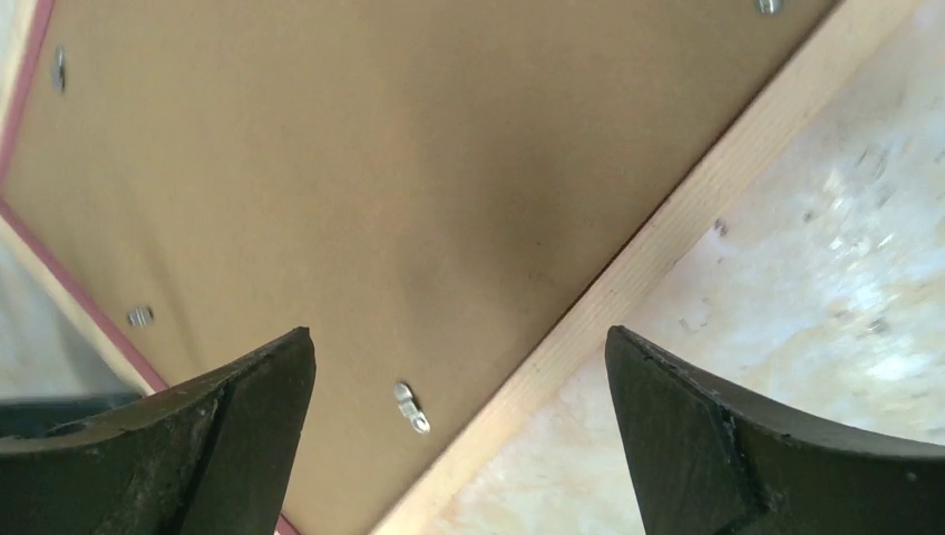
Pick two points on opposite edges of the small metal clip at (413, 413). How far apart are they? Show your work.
True size ≈ 2.6 cm
Edges: (396, 383), (424, 433)
Size in the image = √((424 − 396)² + (433 − 383)²) = 57 px
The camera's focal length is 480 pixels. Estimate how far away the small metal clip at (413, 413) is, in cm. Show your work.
Distance = focal length × true size / size in the image = 480 × 2.6 / 57 = 21.9 cm
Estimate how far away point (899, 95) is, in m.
0.143
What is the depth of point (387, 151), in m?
0.206
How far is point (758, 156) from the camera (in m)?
0.158
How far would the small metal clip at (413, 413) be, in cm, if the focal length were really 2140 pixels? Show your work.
Distance = focal length × true size / size in the image = 2140 × 2.6 / 57 = 97.6 cm
